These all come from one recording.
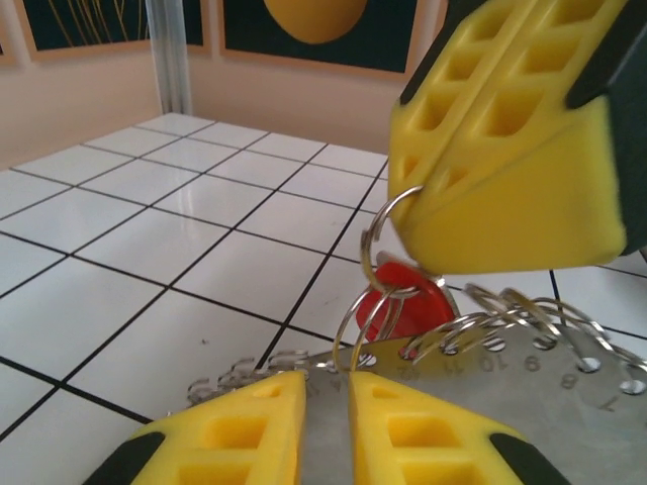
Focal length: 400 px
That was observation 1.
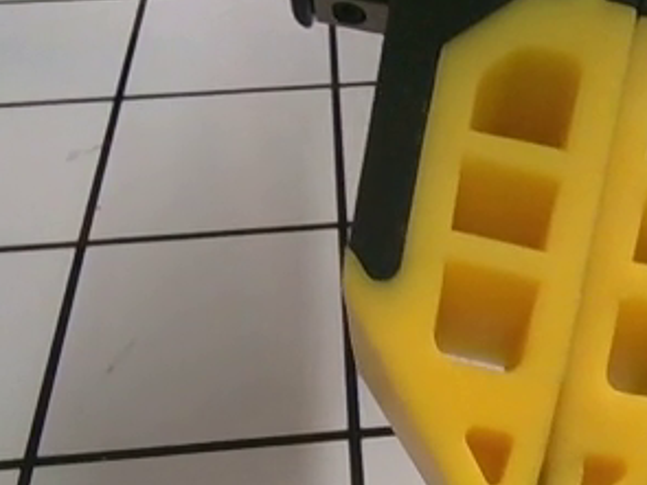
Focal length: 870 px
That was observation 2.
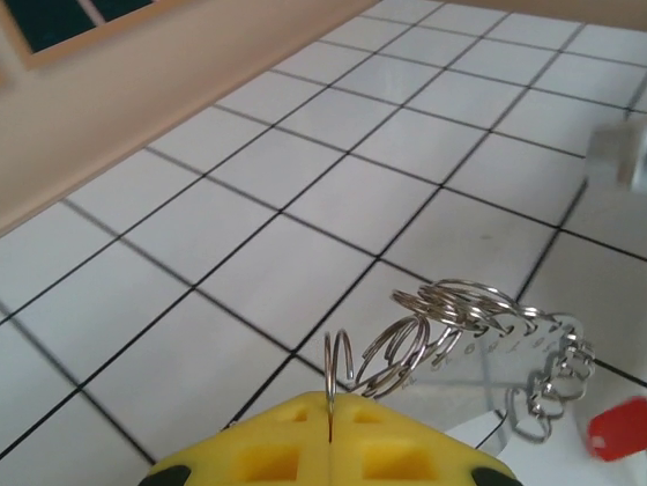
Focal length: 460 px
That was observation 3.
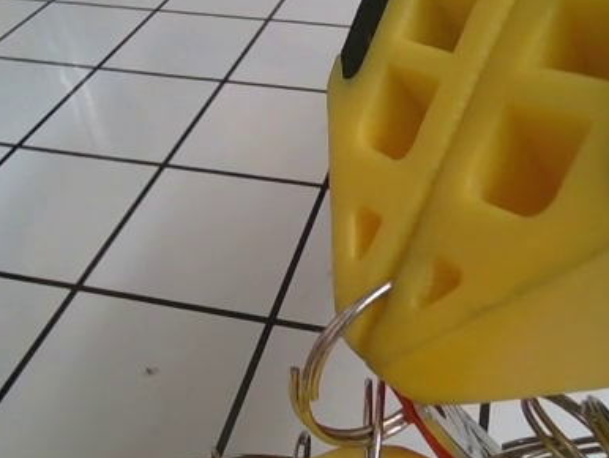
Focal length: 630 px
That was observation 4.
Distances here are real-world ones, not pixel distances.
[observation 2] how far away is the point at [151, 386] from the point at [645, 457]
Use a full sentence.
The actual distance between the point at [645, 457] and the point at [151, 386] is close to 0.225 metres.
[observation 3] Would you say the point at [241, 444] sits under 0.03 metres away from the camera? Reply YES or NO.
NO
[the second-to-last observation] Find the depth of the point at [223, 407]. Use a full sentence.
The scene depth at the point at [223, 407] is 0.276 metres.
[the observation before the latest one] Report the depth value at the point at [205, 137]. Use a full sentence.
The point at [205, 137] appears at a camera distance of 0.495 metres.
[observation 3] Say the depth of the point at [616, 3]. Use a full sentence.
Along the camera's viewing axis, the point at [616, 3] is 0.607 metres out.
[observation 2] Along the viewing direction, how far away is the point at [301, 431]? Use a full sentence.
Seen from the camera, the point at [301, 431] lies at a depth of 0.274 metres.
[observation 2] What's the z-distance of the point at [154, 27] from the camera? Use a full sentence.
Judging by eye, the point at [154, 27] is 0.472 metres from the camera.
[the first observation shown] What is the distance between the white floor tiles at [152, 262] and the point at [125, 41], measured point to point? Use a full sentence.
Taking depth into account, the white floor tiles at [152, 262] and the point at [125, 41] are 0.471 metres apart.
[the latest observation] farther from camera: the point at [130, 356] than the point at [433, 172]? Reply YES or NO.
YES
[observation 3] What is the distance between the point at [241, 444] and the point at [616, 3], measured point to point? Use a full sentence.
The point at [616, 3] lies at a distance from the point at [241, 444] of about 0.757 metres.
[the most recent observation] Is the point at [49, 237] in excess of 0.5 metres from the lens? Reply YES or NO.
NO
